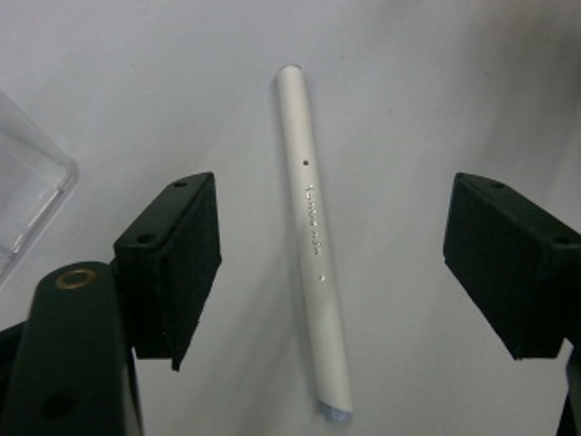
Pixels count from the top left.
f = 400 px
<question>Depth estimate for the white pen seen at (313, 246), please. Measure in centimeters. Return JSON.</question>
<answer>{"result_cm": 16}</answer>
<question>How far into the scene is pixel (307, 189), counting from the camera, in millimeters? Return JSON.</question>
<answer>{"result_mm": 165}</answer>
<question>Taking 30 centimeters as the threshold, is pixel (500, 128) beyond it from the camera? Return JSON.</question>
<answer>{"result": false}</answer>
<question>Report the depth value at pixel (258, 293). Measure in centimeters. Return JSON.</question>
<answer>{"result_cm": 16}</answer>
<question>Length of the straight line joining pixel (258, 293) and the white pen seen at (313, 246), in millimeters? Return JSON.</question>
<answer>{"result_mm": 30}</answer>
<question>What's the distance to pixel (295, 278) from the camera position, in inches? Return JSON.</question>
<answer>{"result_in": 7}</answer>
